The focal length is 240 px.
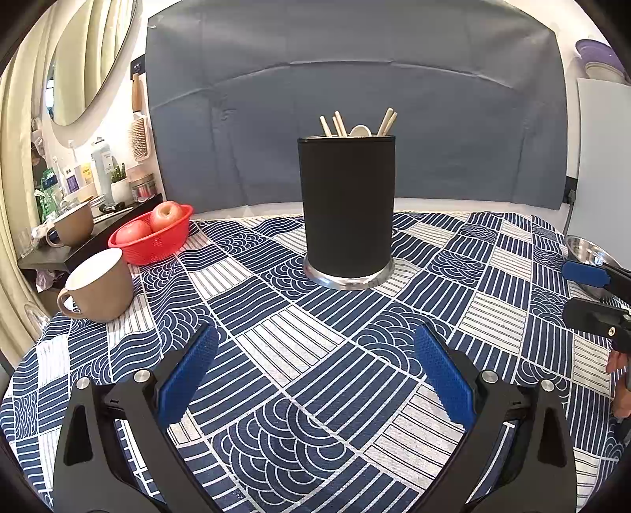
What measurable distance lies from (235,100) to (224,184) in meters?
0.20

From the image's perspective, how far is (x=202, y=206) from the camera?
1.834 ft

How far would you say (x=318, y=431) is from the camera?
133 mm

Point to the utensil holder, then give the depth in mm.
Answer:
(347, 205), 229 mm

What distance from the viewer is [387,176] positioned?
226 millimetres

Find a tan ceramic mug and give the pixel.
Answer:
[99,286]

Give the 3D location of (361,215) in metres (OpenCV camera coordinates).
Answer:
(0.046, -0.041, 0.234)

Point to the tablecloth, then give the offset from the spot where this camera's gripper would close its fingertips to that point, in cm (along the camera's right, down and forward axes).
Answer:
[276,343], offset (-3.4, 4.3, 7.6)

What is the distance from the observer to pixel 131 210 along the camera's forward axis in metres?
0.44

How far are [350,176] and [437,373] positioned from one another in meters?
0.18

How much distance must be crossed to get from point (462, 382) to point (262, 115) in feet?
1.74

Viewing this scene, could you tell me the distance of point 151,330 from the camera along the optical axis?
21.7 centimetres

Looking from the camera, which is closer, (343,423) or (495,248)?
(343,423)

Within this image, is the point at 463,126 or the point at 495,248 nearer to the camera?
the point at 495,248

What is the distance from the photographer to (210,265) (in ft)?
1.09

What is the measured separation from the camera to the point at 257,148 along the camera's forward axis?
479 millimetres

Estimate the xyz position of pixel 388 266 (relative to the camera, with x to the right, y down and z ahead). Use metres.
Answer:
(0.089, 0.012, 0.285)

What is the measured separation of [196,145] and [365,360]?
555 millimetres

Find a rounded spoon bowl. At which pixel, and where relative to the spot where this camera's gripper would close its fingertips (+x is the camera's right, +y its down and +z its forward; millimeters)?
(360, 130), offset (56, -188, 134)

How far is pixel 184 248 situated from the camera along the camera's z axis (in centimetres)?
38.5

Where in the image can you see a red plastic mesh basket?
(152, 241)

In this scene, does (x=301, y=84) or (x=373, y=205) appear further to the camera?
(x=301, y=84)
